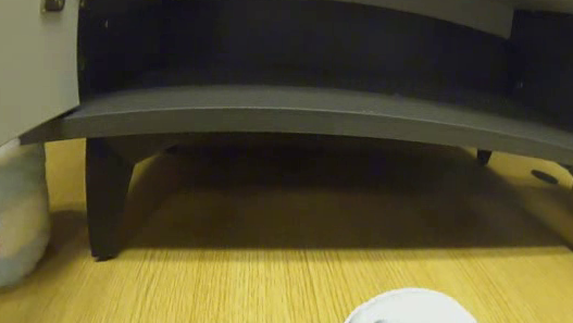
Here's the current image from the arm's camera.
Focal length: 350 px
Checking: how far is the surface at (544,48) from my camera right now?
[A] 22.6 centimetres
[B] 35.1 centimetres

B

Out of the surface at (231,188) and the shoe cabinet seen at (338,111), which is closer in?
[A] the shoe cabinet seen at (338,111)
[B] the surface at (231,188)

A

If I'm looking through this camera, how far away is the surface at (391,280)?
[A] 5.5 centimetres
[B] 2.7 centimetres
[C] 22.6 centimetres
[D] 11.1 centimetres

C

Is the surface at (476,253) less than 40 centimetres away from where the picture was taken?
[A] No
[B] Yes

B

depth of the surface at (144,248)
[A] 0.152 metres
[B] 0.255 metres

B

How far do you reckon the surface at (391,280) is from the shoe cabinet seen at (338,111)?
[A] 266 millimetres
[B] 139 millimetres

B

